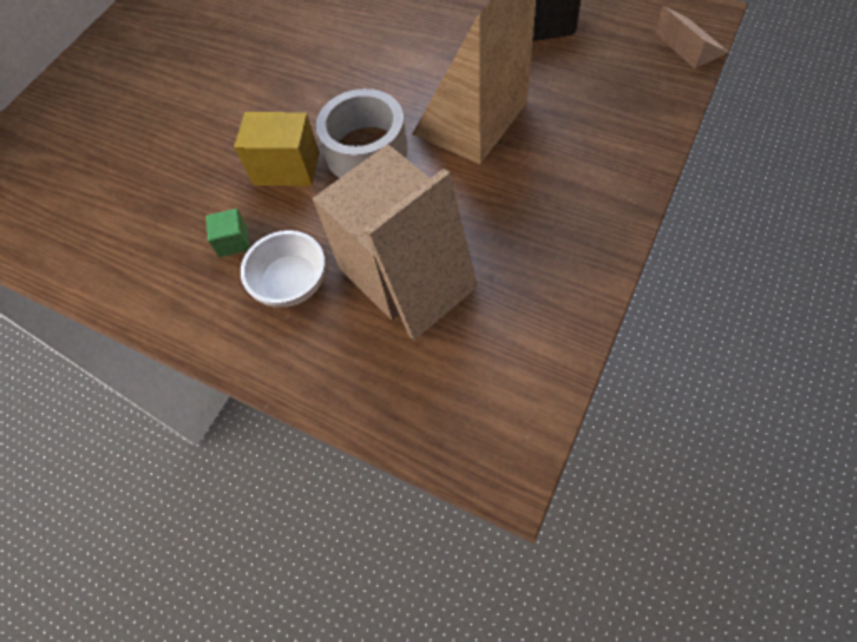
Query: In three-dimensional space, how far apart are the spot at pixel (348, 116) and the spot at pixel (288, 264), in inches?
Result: 8 in
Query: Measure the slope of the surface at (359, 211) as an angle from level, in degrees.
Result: 0°
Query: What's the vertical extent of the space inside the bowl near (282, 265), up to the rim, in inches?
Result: 1 in
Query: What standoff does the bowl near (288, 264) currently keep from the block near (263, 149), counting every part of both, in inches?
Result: 3 in
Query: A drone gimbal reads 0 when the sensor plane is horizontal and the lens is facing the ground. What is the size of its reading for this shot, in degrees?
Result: 28°
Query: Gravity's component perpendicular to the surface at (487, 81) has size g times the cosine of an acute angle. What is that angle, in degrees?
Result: 90°
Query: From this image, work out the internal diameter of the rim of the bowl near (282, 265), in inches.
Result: 3 in
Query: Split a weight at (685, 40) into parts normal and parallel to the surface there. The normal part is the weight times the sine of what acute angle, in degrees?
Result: 1°
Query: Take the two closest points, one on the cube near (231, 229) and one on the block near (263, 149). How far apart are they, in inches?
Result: 2 in
